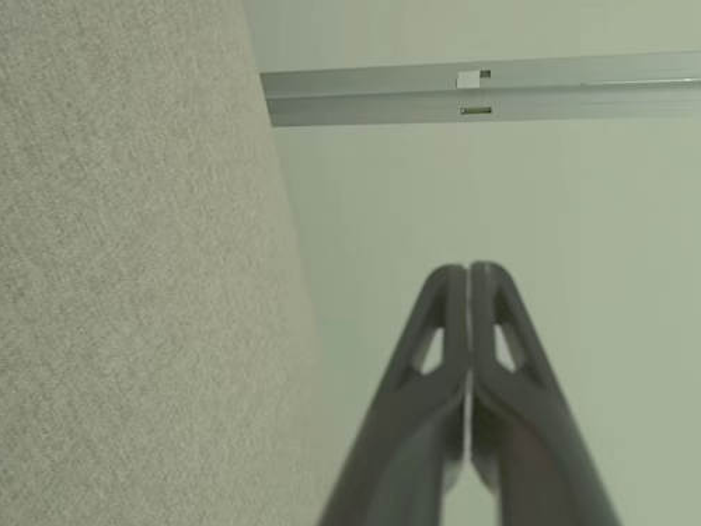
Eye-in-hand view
Q: Can you tell me whether point [206, 198] or point [77, 362] is closer to the camera? Reply in plain English.
A: point [77, 362]
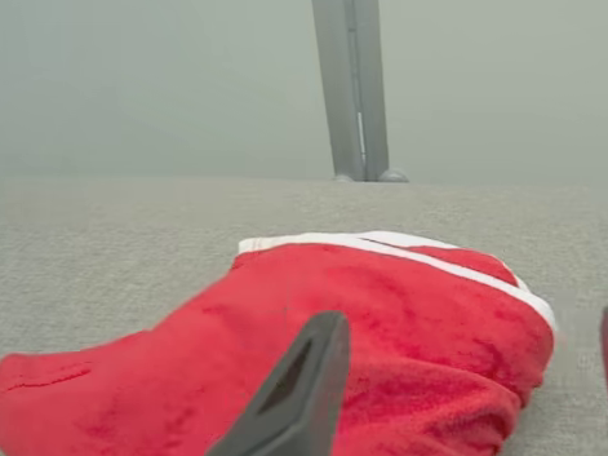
Q: Can you tell me whether the garment at [194, 401] or point [344, 67] is closer to the camera? Reply in plain English.
A: the garment at [194, 401]
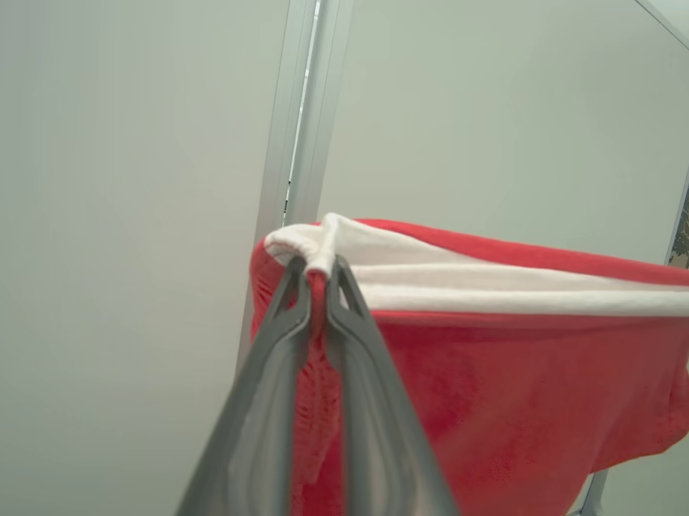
Q: Can you tell me whether point [542, 137] or point [209, 104] is closer to the camera? Reply in plain English.
A: point [209, 104]
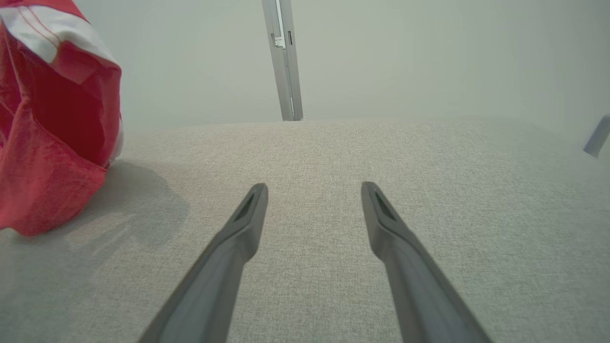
Q: Can you tell me whether point [390, 36] or the white-trimmed hem at [53, 33] is closer to the camera? Reply in plain English.
A: the white-trimmed hem at [53, 33]
